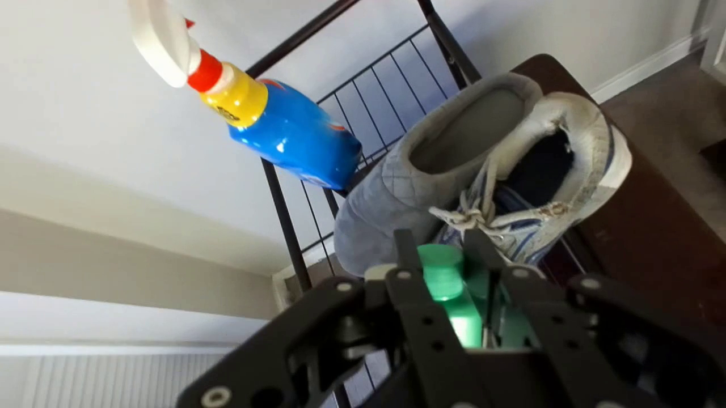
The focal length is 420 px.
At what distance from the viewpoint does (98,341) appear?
1210 mm

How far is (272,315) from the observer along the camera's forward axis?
1.644m

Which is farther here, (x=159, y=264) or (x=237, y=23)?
(x=159, y=264)

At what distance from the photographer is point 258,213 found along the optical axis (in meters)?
1.332

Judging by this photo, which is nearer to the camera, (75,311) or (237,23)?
(237,23)

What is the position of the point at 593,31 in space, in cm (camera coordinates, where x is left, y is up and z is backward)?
(-64.2, 49.5, -117.3)

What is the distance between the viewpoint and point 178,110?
2.932 feet

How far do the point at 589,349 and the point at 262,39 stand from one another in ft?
2.832

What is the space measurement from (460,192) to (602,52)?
119.6cm

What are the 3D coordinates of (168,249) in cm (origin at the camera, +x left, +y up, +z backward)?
(62.1, -13.6, -131.1)

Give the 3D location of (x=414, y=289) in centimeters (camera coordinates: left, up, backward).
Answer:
(-1.4, -2.4, -11.9)

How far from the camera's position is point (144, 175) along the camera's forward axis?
1.011 m

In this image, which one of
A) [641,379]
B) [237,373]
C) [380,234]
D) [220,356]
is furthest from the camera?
[220,356]

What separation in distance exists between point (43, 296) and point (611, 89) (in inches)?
69.27

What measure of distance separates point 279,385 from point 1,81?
904 millimetres

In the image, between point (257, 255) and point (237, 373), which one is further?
point (257, 255)

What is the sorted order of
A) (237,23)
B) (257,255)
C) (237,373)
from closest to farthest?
(237,373) → (237,23) → (257,255)

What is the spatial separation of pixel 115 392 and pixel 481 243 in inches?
62.93

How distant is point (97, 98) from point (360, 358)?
888 mm

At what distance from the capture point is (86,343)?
3.870 ft

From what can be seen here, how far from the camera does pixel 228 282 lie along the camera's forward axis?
1.495 meters

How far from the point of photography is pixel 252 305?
1.559 meters

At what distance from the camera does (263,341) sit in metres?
0.097
